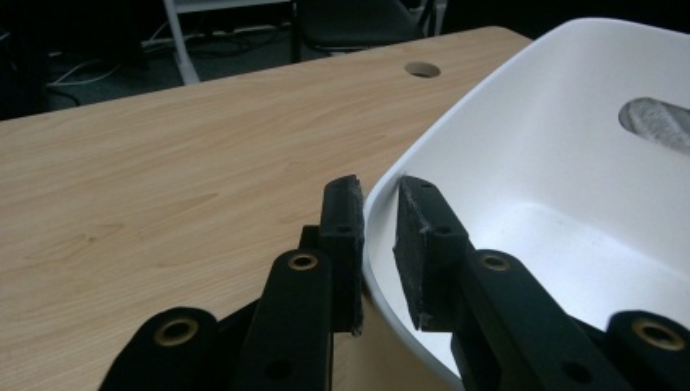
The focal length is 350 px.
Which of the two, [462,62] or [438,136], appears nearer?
[438,136]

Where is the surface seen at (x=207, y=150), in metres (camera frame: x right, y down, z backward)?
(-0.131, -0.043, -0.336)

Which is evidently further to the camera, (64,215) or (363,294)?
(64,215)

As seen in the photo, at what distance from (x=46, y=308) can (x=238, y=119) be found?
0.23m

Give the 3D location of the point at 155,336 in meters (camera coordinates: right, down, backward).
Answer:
(-0.030, 0.022, -0.055)

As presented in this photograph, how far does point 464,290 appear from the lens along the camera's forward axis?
7.0 centimetres

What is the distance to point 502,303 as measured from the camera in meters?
0.06

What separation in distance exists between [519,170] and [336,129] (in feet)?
0.61

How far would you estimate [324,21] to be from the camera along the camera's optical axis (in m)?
1.06

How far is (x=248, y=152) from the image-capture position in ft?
1.11

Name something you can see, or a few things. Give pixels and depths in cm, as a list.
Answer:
- white bin (572, 106): 23.8 cm

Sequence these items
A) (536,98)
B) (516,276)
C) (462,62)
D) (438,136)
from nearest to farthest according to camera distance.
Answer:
(516,276), (438,136), (536,98), (462,62)

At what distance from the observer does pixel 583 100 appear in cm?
23.4

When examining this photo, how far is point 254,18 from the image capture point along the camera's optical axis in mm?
2060

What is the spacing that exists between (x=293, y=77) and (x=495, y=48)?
13.09 inches

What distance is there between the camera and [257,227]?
272 millimetres

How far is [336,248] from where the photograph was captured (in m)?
0.08

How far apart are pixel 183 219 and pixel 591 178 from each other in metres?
0.31
